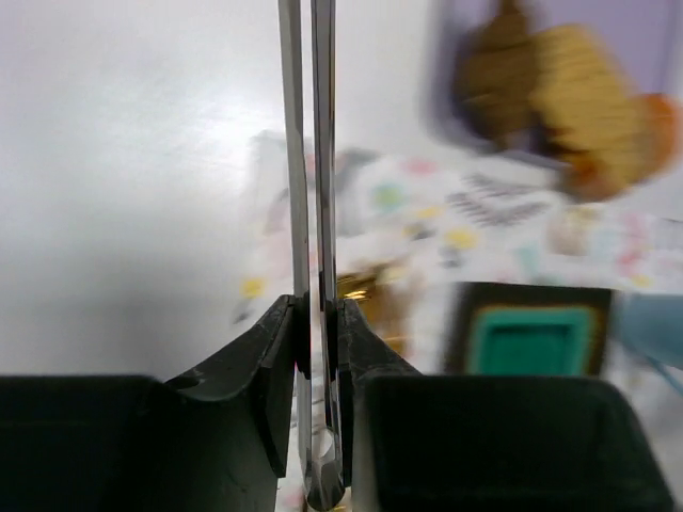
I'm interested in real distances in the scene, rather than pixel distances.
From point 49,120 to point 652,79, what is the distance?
22.03 inches

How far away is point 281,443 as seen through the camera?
9.7cm

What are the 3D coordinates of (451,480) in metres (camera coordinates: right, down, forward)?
(0.008, 0.016, 0.029)

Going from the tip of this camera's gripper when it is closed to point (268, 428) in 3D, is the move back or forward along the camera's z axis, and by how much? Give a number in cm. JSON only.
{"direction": "back", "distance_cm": 7.2}

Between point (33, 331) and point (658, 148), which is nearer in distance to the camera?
point (33, 331)

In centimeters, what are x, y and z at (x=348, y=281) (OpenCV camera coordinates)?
(1.2, 1.7, 33.5)

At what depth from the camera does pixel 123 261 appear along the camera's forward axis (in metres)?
0.264

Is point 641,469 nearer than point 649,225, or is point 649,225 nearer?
point 641,469

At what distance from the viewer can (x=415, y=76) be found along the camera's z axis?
33.0 cm

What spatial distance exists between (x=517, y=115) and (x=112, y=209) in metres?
0.298

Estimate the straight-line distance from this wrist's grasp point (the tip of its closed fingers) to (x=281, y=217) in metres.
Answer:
0.162

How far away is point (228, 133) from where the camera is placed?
27.9 centimetres

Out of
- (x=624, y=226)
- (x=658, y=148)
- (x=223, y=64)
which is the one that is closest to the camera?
(x=223, y=64)

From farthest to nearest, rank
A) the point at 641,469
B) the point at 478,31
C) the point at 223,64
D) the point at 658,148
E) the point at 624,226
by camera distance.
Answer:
1. the point at 624,226
2. the point at 658,148
3. the point at 478,31
4. the point at 223,64
5. the point at 641,469

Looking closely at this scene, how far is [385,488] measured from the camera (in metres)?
0.035

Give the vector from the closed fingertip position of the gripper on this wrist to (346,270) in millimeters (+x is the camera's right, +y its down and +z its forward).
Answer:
(15, -9, 179)

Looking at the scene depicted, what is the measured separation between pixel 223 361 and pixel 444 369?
0.325m

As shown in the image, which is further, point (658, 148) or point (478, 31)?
point (658, 148)

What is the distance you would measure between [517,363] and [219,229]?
31.2cm

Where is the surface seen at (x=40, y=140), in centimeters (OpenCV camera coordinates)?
(-16.8, -6.9, 23.8)

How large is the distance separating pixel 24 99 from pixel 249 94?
12.8cm

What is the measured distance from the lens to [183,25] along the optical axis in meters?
0.259

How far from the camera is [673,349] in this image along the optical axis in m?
0.426

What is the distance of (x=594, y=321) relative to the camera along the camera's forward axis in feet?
1.438

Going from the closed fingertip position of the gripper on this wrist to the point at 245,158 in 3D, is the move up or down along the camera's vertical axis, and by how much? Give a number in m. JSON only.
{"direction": "up", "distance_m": 0.086}

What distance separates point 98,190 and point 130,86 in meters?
0.066

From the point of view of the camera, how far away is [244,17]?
273mm
